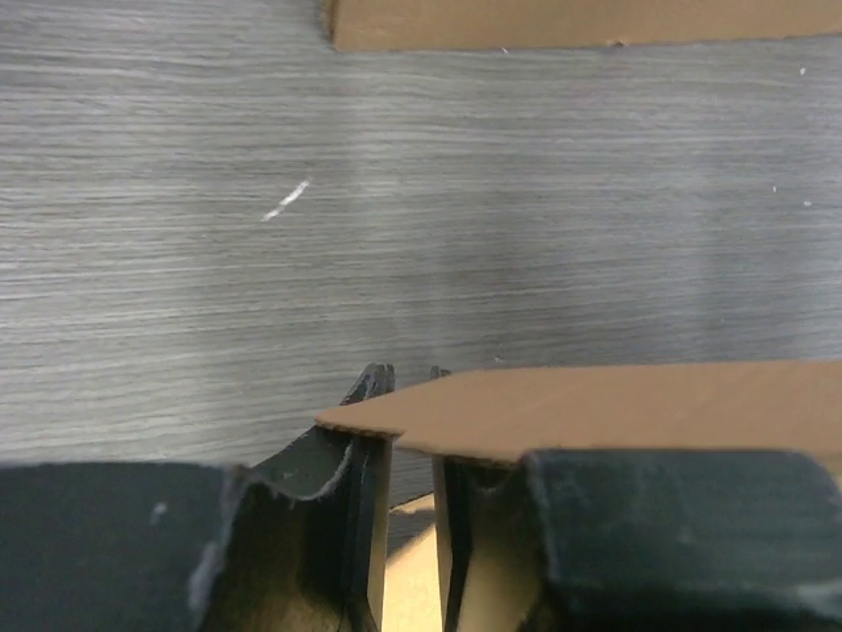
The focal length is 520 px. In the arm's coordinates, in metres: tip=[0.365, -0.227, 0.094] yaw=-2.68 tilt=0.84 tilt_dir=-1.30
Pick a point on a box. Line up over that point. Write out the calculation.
Box: pixel (361, 25)
Where the gripper would land: (375, 351)
Gap right in the image ≈ -0.008 m
Gap up in the image ≈ 0.123 m
Image right, in the arm's axes = (cos(yaw), sin(yaw)) = (cos(-2.68), sin(-2.68)) = (-0.895, -0.445)
Image up, in the arm's axes = (-sin(yaw), cos(yaw)) = (0.445, -0.895)
Move = gap right × image right + gap up × image up = -0.008 × (-0.895, -0.445) + 0.123 × (0.445, -0.895) = (0.062, -0.107) m
Target = tip + move = (0.365, -0.227) + (0.062, -0.107) = (0.427, -0.334) m
Distance to move = √(0.062² + (-0.107)²) = 0.124 m
Lined up already (within 0.02 m)? 0.124 ≥ 0.02, so no
